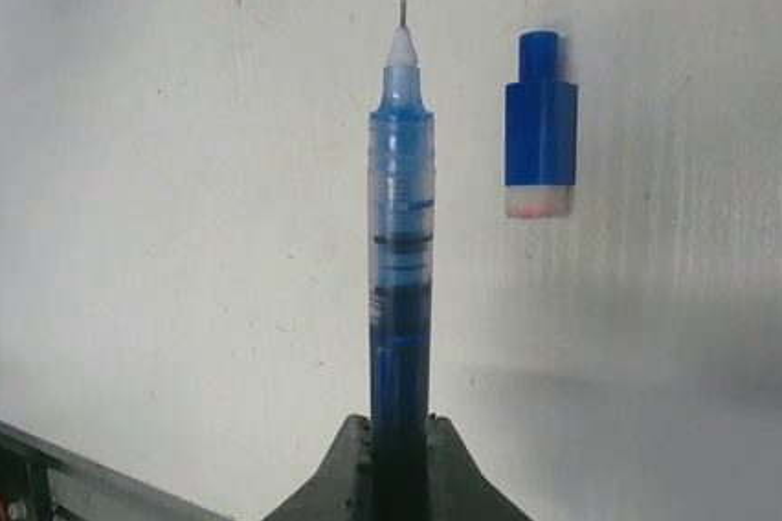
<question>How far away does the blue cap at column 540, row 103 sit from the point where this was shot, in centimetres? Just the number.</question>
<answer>15.6</answer>
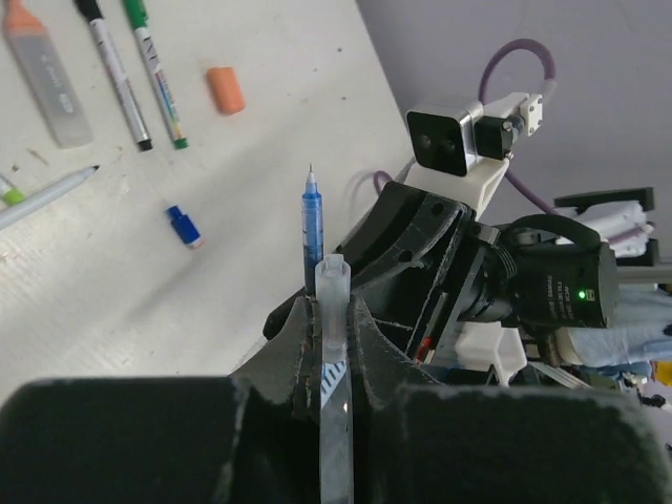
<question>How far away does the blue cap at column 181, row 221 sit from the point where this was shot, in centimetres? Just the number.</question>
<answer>34.8</answer>
